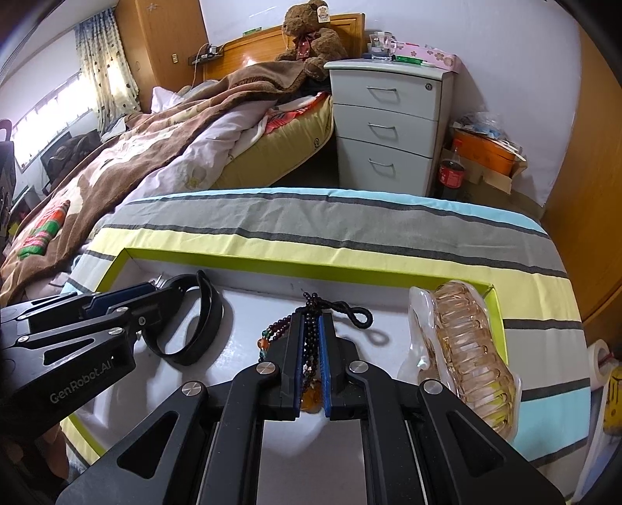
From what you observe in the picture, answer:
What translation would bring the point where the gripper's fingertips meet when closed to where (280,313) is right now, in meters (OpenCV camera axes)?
(-0.019, -0.004, 0.016)

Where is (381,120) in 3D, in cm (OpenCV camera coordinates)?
(24.3, -47.4, 68.1)

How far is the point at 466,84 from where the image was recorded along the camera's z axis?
25.65 inches

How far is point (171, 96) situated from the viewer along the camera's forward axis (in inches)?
47.89

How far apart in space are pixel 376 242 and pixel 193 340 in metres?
0.14

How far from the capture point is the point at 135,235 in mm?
226

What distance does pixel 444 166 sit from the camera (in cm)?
74.3

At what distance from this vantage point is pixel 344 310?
13.2 centimetres

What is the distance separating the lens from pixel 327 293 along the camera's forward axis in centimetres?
13.9

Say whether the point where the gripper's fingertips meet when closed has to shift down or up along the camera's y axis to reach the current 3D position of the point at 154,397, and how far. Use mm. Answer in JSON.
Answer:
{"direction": "down", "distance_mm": 52}

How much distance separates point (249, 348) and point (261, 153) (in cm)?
66.1

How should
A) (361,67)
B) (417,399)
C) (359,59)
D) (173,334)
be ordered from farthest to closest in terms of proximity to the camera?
(359,59), (361,67), (173,334), (417,399)

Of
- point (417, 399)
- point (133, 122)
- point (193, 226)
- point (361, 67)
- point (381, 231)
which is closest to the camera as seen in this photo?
point (417, 399)

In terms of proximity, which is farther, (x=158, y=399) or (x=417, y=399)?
(x=158, y=399)

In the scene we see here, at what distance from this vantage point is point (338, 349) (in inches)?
3.43

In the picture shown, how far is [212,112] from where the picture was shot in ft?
1.94

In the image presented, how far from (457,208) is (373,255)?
105mm

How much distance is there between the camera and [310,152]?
2.617ft

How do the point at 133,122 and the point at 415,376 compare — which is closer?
the point at 415,376

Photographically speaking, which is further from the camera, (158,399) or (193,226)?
(193,226)

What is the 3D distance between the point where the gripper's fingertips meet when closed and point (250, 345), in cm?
3.9

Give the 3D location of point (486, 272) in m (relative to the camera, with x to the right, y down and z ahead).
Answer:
(0.133, 0.009, 0.144)

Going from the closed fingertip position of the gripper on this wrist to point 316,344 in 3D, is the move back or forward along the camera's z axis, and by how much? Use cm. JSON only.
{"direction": "back", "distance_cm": 2.0}

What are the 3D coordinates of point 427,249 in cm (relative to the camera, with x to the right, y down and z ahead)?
(8.9, -0.9, 16.5)

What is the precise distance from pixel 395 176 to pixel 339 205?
73.1cm

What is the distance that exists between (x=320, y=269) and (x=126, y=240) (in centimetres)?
24.9

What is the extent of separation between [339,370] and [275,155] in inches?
29.05
